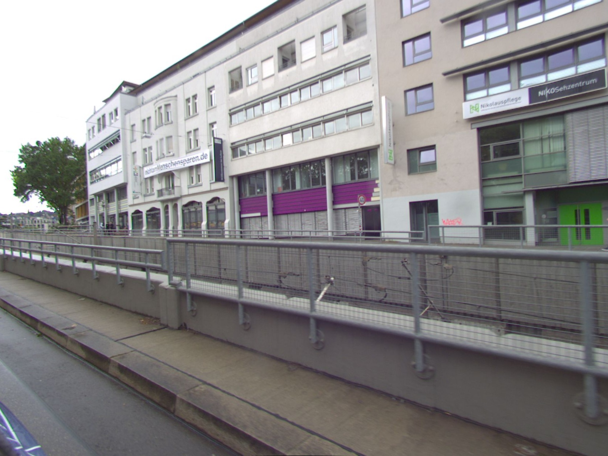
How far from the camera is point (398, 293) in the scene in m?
11.6

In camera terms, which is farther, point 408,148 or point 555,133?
point 408,148

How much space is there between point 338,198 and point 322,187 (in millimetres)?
1953

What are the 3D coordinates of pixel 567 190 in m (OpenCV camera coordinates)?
(13.93, -1.93, 20.06)

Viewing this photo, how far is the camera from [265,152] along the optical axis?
3199cm

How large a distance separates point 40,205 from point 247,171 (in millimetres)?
64429

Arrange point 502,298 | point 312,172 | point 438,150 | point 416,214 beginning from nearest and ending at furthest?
point 502,298
point 438,150
point 416,214
point 312,172

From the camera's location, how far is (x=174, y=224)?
1644 inches

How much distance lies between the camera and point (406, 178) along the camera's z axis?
936 inches

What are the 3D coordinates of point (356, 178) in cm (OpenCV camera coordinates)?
(378, -350, 2722)

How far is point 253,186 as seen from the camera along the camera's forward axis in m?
37.1

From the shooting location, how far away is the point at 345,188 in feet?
90.8

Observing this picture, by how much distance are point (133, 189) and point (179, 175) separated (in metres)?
8.86

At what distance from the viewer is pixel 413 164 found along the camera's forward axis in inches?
936

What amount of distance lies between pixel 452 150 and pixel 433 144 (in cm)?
119

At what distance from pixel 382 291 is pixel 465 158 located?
13.1 metres

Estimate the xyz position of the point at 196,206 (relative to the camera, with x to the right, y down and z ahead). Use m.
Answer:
(-11.16, -2.18, 39.32)

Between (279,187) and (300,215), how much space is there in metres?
3.49

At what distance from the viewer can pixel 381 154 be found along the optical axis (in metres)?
24.8

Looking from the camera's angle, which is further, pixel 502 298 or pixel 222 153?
pixel 222 153

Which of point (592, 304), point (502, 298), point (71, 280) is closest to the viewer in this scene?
point (71, 280)

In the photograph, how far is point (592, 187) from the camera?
1937cm

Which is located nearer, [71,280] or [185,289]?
[71,280]
